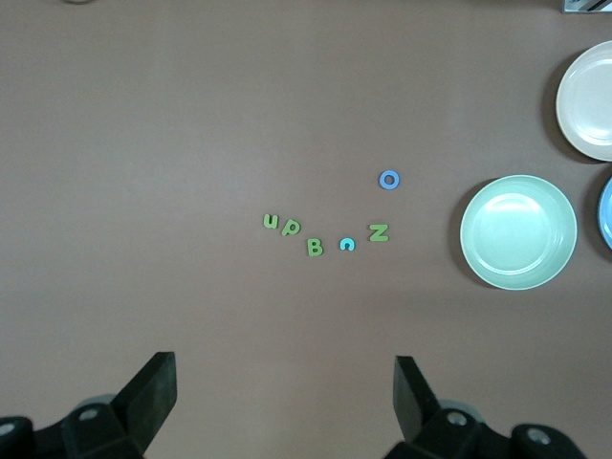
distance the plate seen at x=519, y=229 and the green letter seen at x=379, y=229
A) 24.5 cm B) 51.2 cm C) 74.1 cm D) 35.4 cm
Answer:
A) 24.5 cm
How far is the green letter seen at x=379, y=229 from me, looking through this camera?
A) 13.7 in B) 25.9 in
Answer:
B) 25.9 in
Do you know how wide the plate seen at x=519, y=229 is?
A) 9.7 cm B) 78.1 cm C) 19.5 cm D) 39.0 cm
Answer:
C) 19.5 cm
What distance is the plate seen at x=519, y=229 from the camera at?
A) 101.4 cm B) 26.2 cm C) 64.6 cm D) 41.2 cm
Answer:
C) 64.6 cm
